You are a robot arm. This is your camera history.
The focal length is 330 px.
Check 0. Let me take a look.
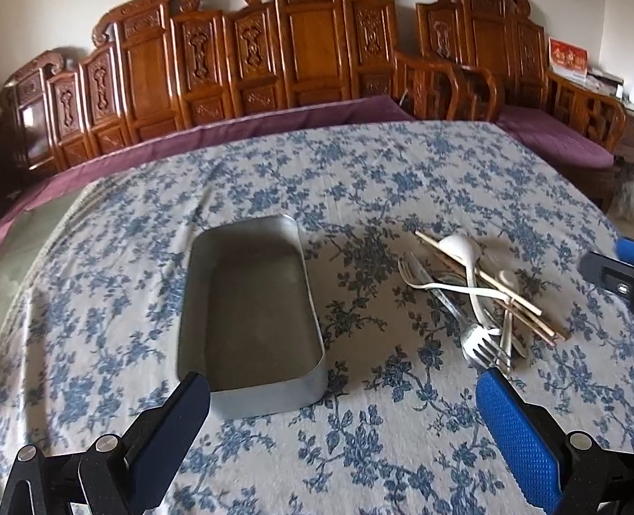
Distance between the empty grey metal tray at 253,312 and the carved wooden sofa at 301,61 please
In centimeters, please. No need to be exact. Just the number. 120
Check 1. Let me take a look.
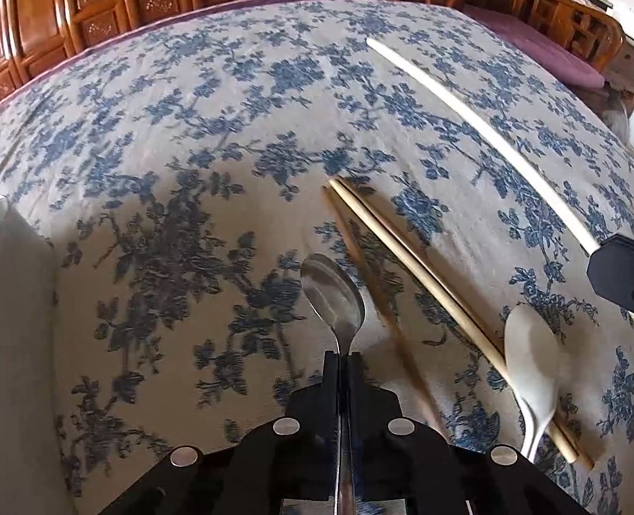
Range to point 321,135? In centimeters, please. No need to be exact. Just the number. 21
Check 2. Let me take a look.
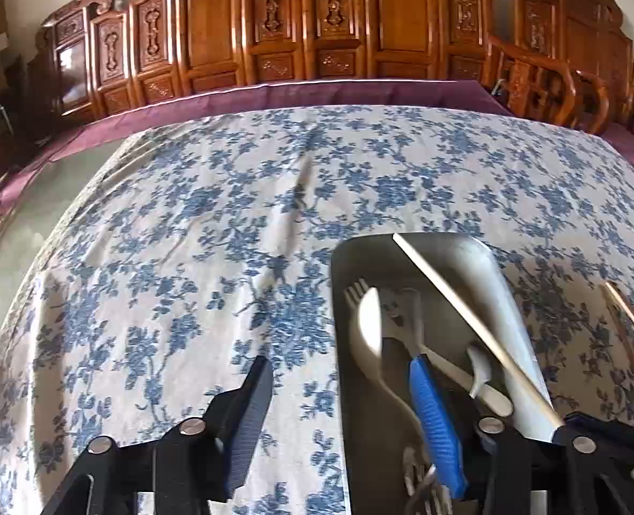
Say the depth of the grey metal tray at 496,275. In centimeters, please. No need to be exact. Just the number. 21
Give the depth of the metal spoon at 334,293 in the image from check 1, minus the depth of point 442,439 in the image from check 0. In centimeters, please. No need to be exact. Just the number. -8
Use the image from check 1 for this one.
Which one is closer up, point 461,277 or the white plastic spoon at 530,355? white plastic spoon at 530,355
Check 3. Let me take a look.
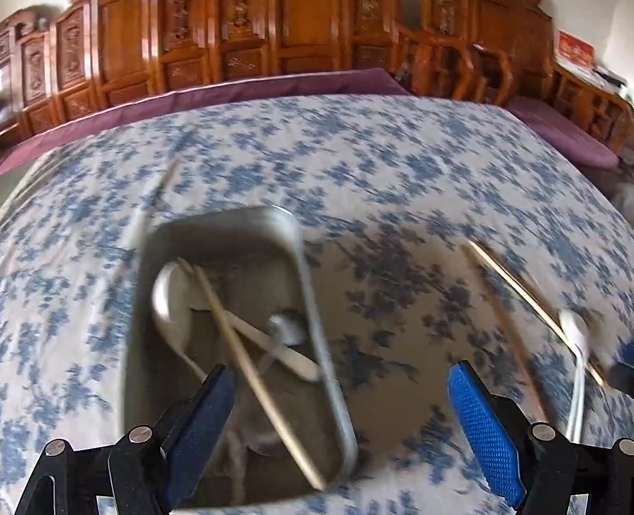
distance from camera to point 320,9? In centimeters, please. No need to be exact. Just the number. 97
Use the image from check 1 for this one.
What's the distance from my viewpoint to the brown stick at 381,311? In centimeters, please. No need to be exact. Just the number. 14
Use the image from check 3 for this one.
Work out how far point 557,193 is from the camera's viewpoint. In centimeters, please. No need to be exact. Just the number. 40
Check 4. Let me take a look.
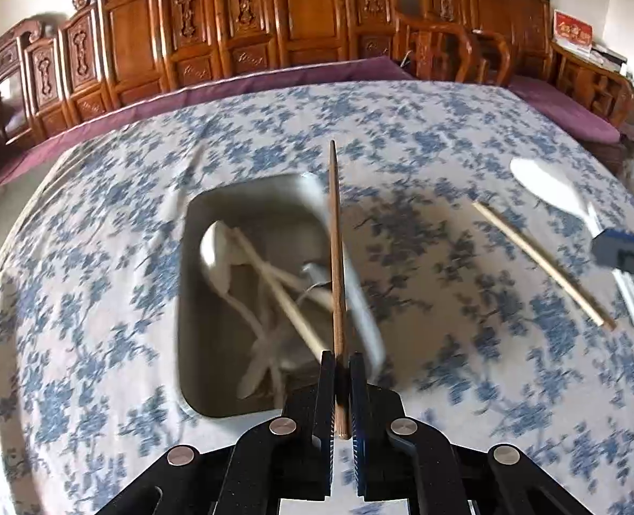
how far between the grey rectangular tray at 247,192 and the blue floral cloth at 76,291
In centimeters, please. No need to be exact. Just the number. 22
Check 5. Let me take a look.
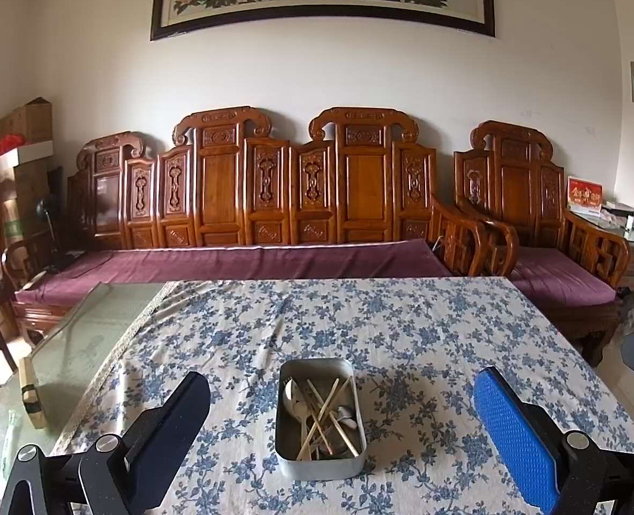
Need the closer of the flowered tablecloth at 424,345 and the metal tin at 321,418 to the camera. metal tin
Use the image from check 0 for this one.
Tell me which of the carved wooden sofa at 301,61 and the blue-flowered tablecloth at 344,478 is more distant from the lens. carved wooden sofa
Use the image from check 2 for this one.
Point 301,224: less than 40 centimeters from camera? Yep
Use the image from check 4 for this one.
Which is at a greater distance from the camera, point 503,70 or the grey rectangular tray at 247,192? point 503,70
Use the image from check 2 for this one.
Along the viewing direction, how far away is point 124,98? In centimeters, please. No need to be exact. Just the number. 111
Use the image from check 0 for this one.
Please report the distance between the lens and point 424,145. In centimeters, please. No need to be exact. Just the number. 63
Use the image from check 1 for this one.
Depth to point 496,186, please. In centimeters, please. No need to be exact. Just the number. 19
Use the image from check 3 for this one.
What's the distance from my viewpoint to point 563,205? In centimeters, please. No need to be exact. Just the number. 37
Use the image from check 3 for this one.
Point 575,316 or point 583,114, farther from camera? point 583,114
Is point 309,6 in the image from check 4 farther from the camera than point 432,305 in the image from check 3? Yep
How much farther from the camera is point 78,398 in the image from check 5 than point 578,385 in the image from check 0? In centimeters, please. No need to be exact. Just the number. 26
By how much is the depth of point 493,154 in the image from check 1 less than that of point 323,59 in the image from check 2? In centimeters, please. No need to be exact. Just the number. 84
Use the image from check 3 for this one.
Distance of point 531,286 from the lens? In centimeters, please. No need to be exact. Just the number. 27
